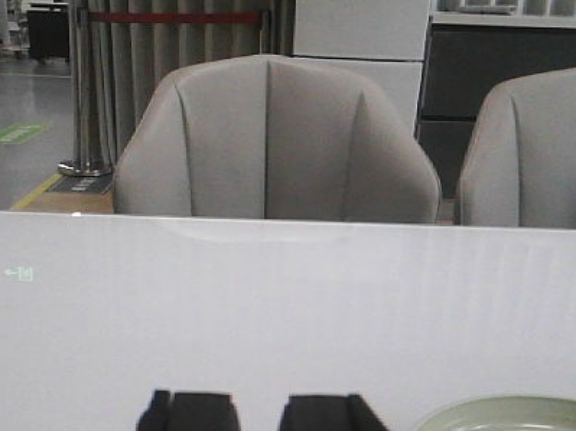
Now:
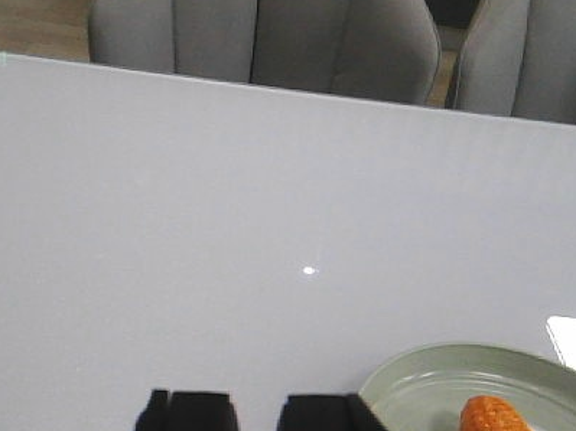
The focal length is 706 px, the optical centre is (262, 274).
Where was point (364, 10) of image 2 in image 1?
[364, 157]
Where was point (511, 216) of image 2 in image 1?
[535, 303]
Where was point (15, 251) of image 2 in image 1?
[47, 358]
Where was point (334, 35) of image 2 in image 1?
[339, 182]
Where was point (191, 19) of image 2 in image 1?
[206, 179]
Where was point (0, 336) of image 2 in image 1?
[33, 428]
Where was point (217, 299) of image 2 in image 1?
[249, 385]
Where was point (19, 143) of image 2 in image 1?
[50, 275]
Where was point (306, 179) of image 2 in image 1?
[327, 285]
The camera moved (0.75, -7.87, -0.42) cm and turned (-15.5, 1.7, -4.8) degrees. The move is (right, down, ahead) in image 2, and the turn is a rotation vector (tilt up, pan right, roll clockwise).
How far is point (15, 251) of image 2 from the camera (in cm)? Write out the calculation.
Same point in image 1: (47, 358)
Lens distortion: small
With the camera's turn undone = (47, 358) rotated by (15.5, -1.7, 4.8) degrees = (24, 146)
Shift in y = 146 − 251 = -105 px
Pixels from centre = 146 − 274 = -128 px
Depth = (focal length × move down − pixels from centre × move ahead) / shift = (706 × (-7.87) − (-128) × (-0.42)) / (-105) = (-5556.22 − 53.76) / (-105) = -5609.98 / (-105) = 53.4 cm
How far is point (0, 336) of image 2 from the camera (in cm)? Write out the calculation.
Same point in image 1: (33, 428)
Lens distortion: small
With the camera's turn undone = (33, 428) rotated by (15.5, -1.7, 4.8) degrees = (10, 215)
Shift in y = 215 − 336 = -121 px
Pixels from centre = 215 − 274 = -59 px
Depth = (focal length × move down − pixels from centre × move ahead) / shift = (706 × (-7.87) − (-59) × (-0.42)) / (-121) = (-5556.22 − 24.78) / (-121) = -5581 / (-121) = 46.1 cm
